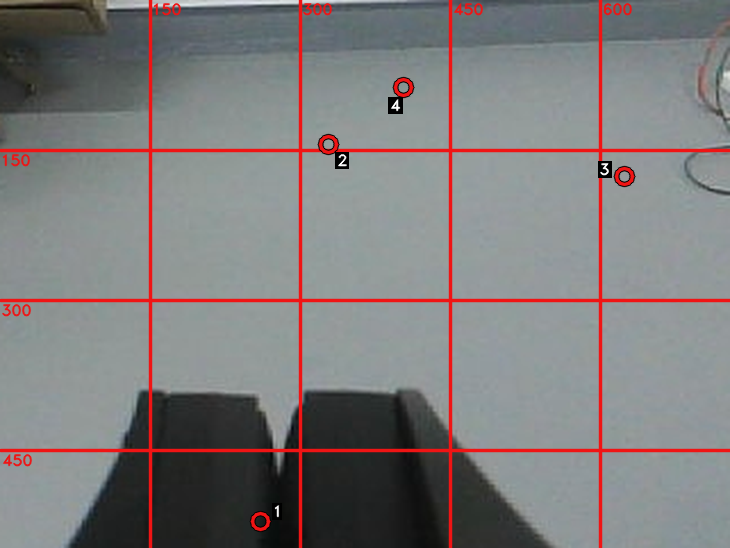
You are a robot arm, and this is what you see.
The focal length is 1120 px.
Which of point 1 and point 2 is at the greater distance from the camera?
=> point 2
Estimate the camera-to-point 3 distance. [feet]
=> 6.3 feet
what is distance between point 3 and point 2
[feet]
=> 1.7 feet
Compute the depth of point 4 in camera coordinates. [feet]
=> 7.1 feet
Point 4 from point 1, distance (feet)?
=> 6.9 feet
